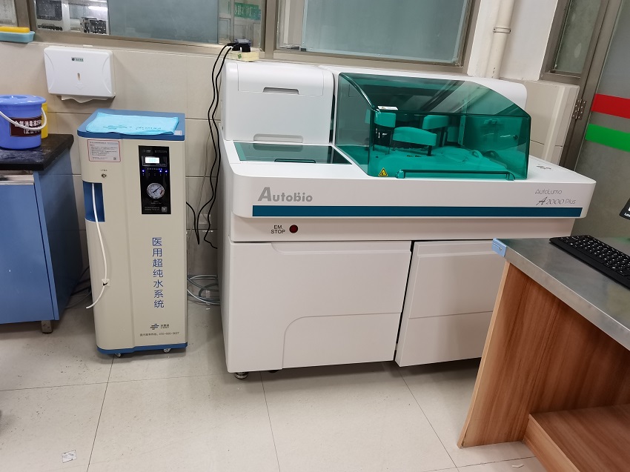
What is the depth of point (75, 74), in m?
2.18
